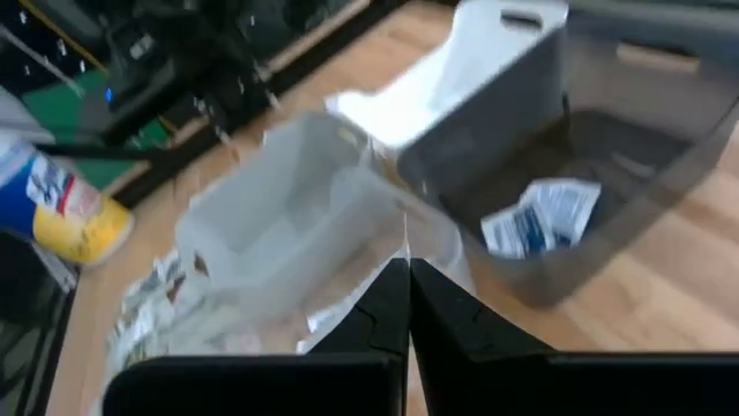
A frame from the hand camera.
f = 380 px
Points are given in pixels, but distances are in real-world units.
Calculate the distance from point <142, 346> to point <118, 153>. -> 35.4 cm.
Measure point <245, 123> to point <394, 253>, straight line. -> 44.9 cm.
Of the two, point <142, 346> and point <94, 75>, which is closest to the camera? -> Point <142, 346>.
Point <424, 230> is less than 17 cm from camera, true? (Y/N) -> N.
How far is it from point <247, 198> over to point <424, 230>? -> 21.9 cm.
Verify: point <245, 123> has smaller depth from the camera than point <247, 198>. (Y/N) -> N.
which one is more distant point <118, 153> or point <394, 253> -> Point <118, 153>.
